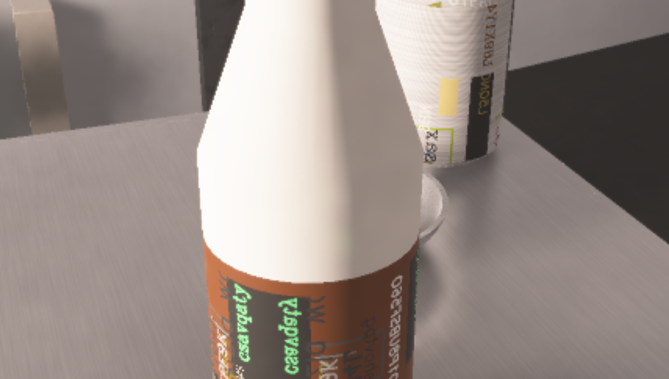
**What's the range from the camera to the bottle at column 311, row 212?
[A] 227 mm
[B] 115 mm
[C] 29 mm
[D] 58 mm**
[A] 227 mm

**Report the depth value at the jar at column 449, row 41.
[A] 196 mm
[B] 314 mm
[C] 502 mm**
[C] 502 mm

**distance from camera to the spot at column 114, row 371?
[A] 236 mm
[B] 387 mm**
[B] 387 mm

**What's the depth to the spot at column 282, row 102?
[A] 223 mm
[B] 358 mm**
[A] 223 mm

